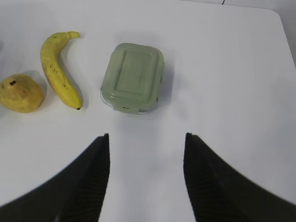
jaw tips to the banana at (59, 68) forward along the approach axis	13 inches
the banana at (59, 68) L-R distance from jaws	6 inches to the left
the lunch box at (133, 76) observed depth	16 inches
the lunch box at (133, 76) L/R of the jaws	left
